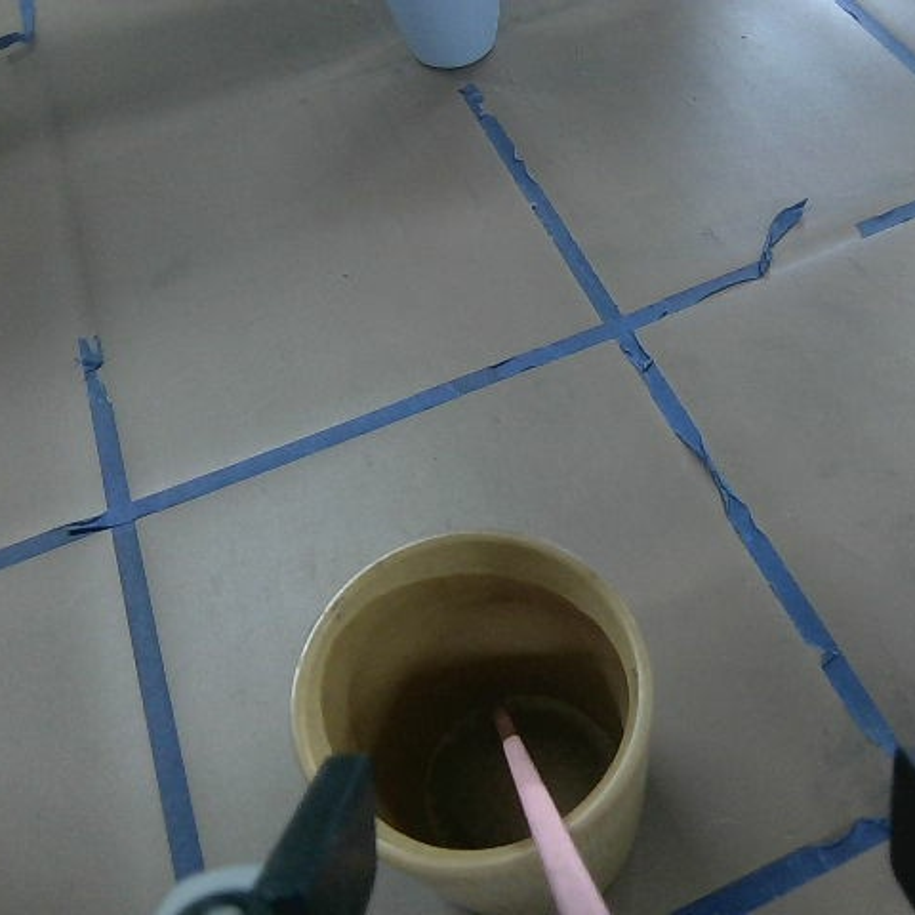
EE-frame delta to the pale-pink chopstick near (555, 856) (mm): left 13, then down 19, then forward 8
